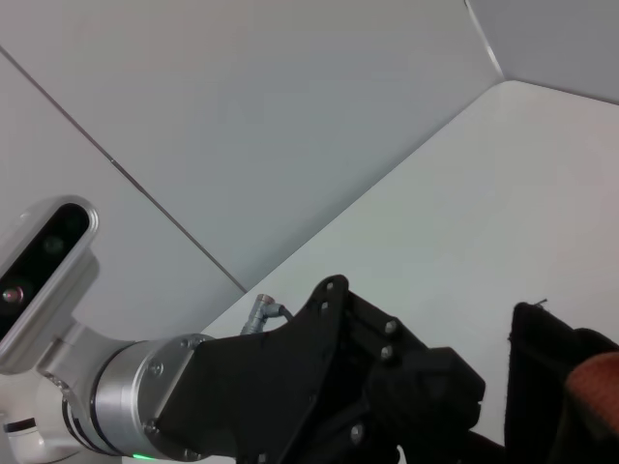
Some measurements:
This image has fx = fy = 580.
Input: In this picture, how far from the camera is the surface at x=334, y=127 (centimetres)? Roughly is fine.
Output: around 69 centimetres
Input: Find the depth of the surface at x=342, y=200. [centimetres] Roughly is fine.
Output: around 74 centimetres
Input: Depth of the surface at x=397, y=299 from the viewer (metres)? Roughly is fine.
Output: around 0.56 metres
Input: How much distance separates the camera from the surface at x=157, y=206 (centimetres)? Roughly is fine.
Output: around 66 centimetres
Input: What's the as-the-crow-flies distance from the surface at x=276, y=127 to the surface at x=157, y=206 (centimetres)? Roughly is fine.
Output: around 16 centimetres
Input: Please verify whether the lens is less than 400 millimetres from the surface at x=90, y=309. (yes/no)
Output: no
